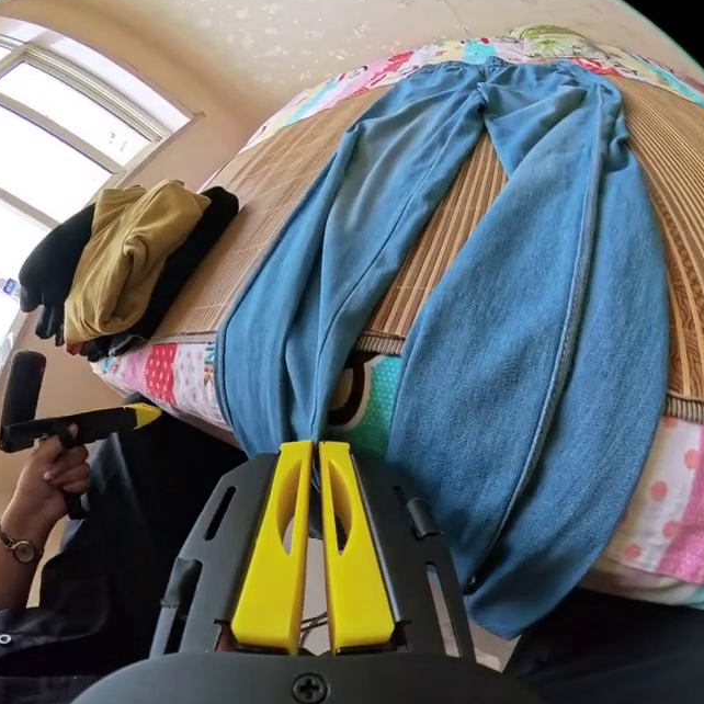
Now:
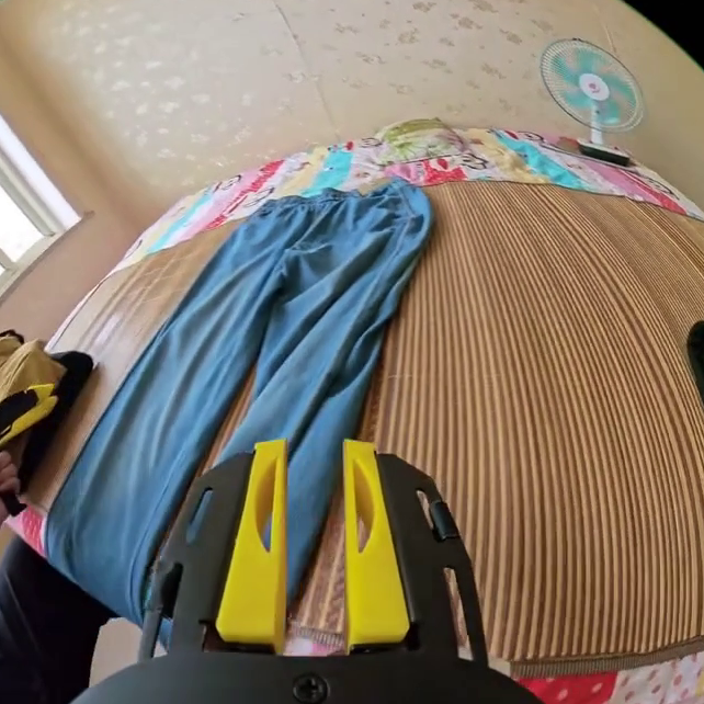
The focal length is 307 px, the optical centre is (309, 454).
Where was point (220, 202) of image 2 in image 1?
[354, 83]
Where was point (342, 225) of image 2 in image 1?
[524, 81]
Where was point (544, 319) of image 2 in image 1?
out of view
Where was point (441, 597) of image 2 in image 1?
on the gripper
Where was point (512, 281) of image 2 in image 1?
out of view
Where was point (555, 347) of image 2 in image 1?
out of view
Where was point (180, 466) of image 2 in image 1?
[413, 224]
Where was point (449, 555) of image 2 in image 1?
on the gripper
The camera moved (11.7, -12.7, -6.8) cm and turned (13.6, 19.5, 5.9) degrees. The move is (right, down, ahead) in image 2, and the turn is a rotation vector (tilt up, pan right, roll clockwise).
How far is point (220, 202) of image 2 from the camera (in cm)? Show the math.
Match in image 1: (354, 83)
Lens distortion: too large to triangulate
Depth by eye ≈ 82.8 cm
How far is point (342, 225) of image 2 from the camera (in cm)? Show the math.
Match in image 1: (524, 81)
Lens distortion: too large to triangulate
Depth by eye ≈ 43.3 cm
